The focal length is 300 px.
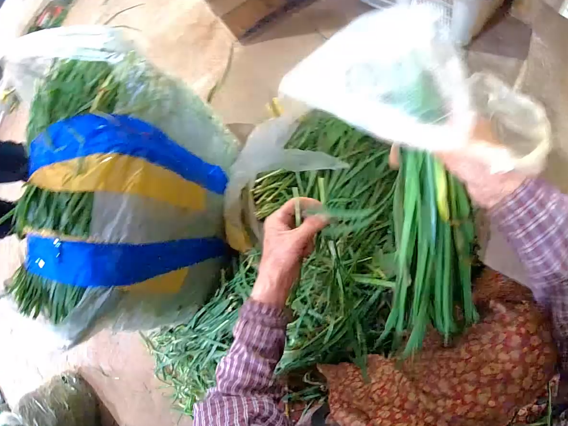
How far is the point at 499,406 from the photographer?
196mm

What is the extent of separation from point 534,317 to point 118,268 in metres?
0.523

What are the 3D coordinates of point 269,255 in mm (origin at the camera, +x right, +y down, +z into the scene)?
(-19, 54, 371)

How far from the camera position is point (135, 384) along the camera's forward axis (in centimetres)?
88.7

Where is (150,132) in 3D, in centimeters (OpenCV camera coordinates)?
(-19.7, -11.7, 38.8)

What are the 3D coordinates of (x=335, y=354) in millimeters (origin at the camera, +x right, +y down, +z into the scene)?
(91, 265, 501)

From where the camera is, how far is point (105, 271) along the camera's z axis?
1.157ft

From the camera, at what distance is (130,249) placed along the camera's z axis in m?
0.380

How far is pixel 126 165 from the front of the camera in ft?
1.159

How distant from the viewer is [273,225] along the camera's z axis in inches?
15.34

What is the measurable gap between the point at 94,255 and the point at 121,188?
0.099m

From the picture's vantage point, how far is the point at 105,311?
345 mm

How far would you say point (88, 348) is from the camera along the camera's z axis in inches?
39.63

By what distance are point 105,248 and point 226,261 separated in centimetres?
34.2

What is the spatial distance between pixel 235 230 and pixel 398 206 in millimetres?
469

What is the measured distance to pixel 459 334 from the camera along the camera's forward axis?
0.282 metres
